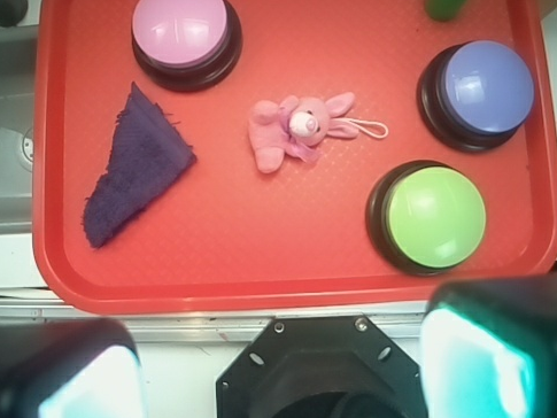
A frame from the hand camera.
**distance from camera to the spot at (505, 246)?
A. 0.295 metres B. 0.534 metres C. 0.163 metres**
A. 0.295 metres

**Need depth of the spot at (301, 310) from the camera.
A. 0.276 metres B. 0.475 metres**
A. 0.276 metres

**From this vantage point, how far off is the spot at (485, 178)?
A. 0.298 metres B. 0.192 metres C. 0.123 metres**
A. 0.298 metres

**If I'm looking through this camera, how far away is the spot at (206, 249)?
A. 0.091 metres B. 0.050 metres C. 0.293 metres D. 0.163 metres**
C. 0.293 metres

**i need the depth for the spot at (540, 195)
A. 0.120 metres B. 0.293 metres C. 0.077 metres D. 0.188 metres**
B. 0.293 metres

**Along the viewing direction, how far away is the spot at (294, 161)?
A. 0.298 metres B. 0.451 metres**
A. 0.298 metres

